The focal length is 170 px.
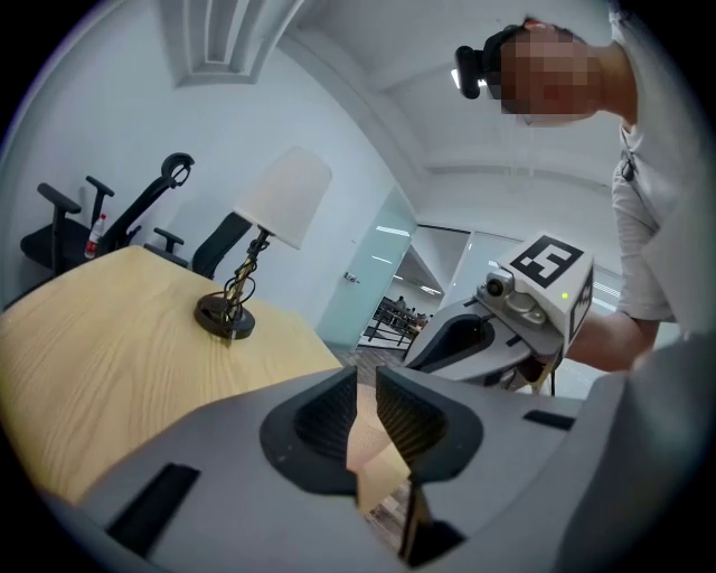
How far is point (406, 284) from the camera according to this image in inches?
170.00

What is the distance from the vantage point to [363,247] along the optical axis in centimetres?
205.5

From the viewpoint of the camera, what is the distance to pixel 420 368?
128mm

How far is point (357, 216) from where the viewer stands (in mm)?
1862

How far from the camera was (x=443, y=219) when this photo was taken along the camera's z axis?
2.301 meters

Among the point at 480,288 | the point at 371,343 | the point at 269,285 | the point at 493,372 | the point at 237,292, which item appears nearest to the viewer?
the point at 493,372

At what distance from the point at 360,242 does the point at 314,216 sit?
2.150 feet

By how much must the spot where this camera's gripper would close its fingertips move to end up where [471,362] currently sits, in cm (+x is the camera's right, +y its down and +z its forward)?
(7.6, 0.6, -0.1)

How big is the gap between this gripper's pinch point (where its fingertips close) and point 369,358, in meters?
2.778

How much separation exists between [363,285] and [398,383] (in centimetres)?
216.7

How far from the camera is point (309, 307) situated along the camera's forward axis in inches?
71.54

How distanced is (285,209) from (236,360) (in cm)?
26.2

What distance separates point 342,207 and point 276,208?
5.340ft

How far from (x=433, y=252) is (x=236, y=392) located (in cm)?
372.5

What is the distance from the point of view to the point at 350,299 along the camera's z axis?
2181mm

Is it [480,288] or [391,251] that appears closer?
[480,288]

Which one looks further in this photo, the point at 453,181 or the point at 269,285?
the point at 453,181

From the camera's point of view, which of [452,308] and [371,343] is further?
[371,343]

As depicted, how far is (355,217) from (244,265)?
1727mm

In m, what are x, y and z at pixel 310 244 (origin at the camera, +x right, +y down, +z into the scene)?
(-0.500, -0.394, 1.615)

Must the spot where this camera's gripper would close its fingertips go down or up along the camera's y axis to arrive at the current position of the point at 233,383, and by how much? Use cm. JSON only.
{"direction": "down", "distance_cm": 8.5}

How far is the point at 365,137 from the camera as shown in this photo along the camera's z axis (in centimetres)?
158.2

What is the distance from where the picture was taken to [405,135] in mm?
2031

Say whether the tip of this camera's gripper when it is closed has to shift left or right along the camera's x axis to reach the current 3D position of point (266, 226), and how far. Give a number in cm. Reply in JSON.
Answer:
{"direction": "left", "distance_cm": 15.6}

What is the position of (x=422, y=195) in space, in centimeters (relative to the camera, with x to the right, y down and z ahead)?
(108.2, -157.2, 269.0)

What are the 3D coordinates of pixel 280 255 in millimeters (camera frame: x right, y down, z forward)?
(-737, -261, 1451)

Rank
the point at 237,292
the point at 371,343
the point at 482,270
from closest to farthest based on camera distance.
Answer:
the point at 237,292, the point at 482,270, the point at 371,343
